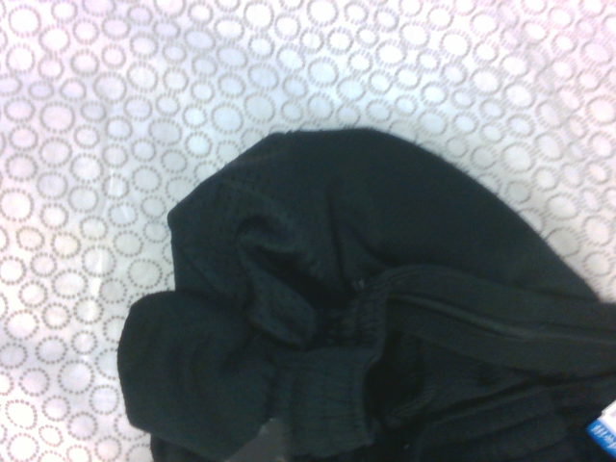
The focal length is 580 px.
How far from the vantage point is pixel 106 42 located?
0.327 meters

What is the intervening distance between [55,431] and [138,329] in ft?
0.278

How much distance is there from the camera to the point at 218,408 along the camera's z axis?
248mm

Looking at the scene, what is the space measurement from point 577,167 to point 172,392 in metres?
0.251

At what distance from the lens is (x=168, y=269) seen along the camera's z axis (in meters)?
0.314

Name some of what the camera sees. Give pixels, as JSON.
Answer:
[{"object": "black garment", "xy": [366, 319]}]

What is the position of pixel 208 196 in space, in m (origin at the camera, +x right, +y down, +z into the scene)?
(-0.048, -0.014, 0.278)

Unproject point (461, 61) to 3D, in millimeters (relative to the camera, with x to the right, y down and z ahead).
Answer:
(88, -95, 339)

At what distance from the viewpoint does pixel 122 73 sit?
32.6 centimetres

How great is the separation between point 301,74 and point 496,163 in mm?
121

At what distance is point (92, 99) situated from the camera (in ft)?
1.059

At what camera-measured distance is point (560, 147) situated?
0.337 metres

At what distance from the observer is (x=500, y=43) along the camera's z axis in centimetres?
34.2

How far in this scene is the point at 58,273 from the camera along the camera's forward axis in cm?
30.9
